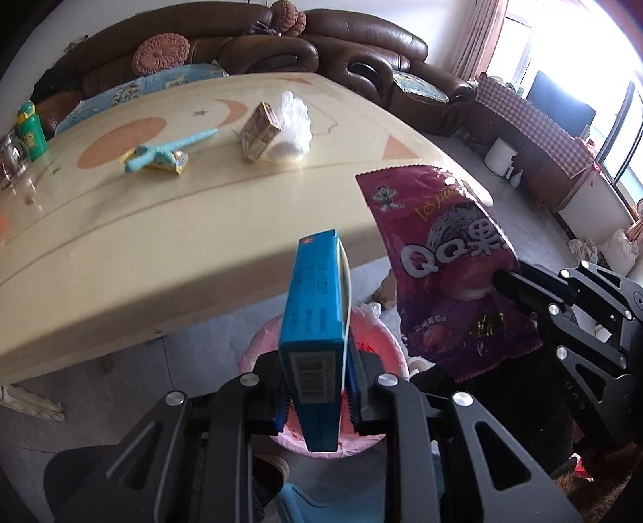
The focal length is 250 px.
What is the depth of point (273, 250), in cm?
22.6
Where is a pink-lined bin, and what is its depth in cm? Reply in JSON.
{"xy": [257, 346], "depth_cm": 35.6}
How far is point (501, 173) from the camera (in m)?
1.65
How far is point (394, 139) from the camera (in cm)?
42.4
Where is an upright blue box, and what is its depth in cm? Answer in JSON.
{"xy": [318, 306], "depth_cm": 6.8}
